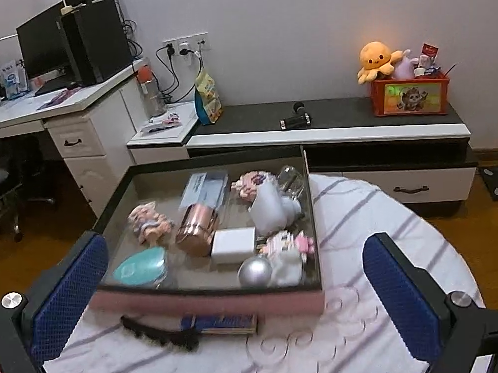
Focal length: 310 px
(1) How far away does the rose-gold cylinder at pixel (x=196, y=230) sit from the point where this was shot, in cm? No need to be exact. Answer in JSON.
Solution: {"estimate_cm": 35}
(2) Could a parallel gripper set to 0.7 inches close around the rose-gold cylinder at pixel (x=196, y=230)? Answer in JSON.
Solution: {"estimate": false}
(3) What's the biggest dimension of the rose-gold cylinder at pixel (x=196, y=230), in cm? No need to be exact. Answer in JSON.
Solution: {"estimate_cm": 7}
